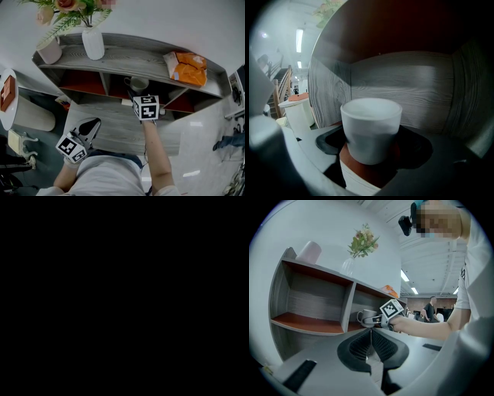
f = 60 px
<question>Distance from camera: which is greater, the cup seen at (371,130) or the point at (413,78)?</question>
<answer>the point at (413,78)</answer>
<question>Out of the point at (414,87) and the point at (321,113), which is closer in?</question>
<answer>the point at (414,87)</answer>
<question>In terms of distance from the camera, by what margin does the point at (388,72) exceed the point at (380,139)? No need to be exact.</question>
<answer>0.07 metres</answer>
